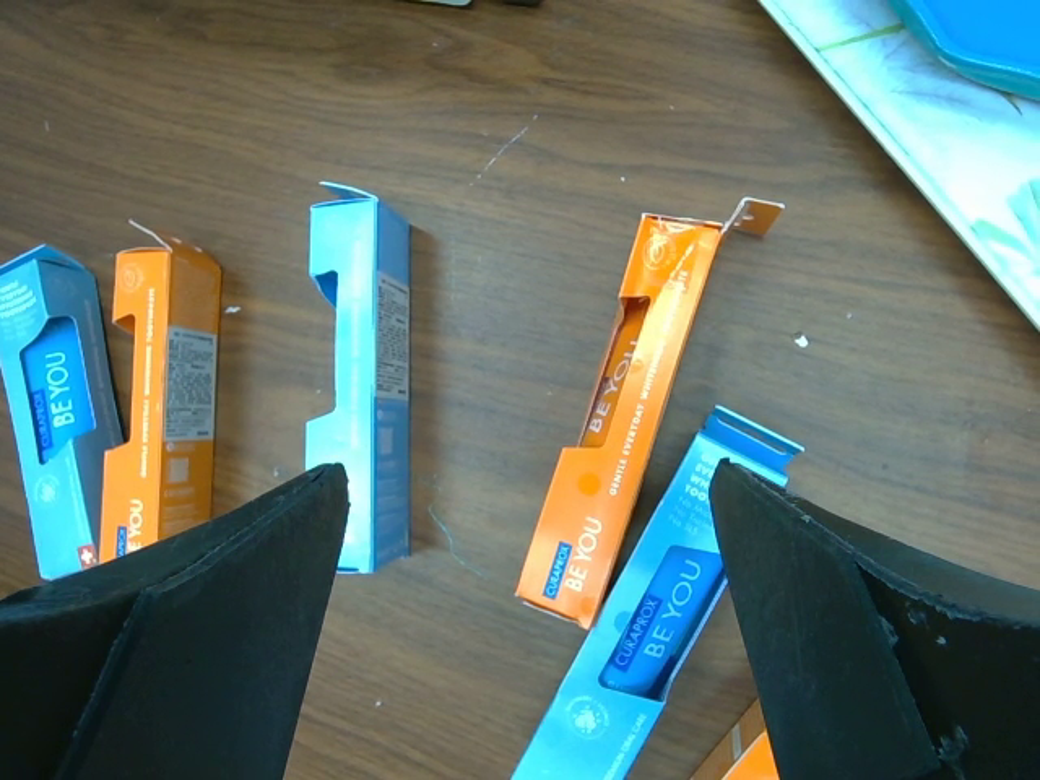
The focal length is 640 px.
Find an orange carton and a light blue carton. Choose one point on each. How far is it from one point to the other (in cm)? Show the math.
Orange carton: pixel (590, 499), depth: about 24.3 cm
Light blue carton: pixel (359, 239), depth: about 27.1 cm
Offset in the image plane: about 14.3 cm
Depth offset = 27.1 - 24.3 = 2.8 cm
Straight-line distance = sqrt(offset in the image plane^2 + depth offset^2) = sqrt(14.3^2 + 2.8^2) = 14.6 cm
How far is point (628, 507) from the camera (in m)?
0.239
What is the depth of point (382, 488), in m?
0.274
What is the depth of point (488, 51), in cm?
30.2
